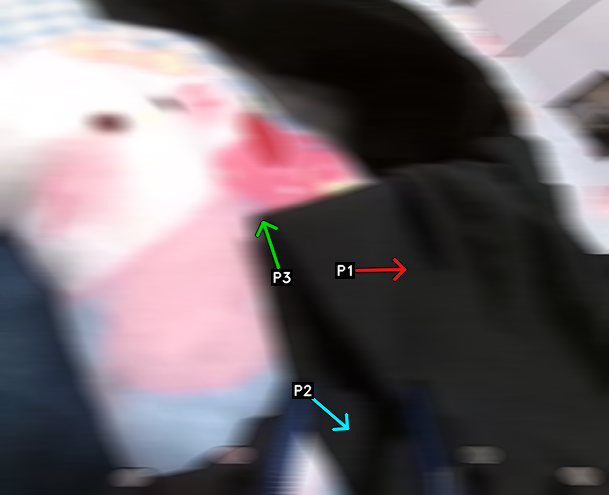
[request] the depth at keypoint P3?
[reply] About 119 mm.
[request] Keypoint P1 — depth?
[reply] About 136 mm.
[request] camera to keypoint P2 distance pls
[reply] About 101 mm.
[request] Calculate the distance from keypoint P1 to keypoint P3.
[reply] About 59 mm.
